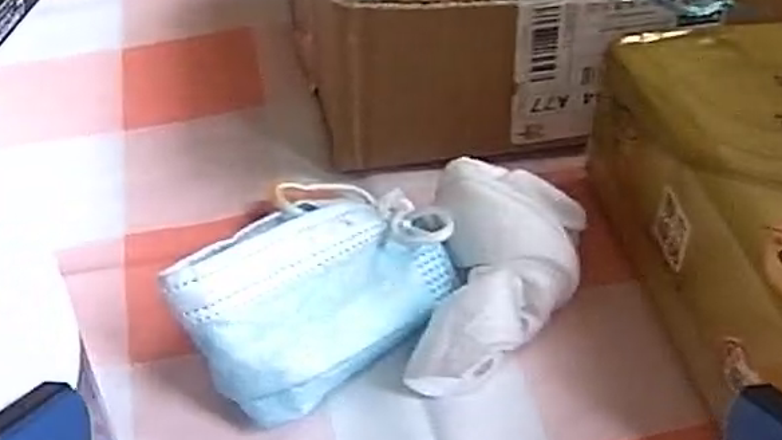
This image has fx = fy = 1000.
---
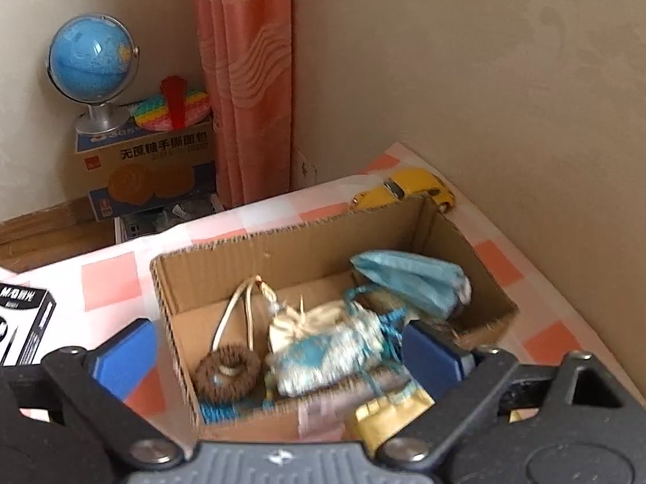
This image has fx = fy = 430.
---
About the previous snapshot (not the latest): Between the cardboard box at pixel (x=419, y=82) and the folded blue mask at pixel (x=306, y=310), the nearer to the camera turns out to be the folded blue mask.
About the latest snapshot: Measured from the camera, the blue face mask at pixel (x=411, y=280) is 30.4 centimeters away.
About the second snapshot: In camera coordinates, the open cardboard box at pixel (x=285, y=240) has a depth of 32.4 centimeters.
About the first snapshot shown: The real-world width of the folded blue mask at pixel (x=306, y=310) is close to 4.8 centimeters.
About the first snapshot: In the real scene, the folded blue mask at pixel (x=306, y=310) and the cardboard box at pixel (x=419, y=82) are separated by 9.4 centimeters, point to point.
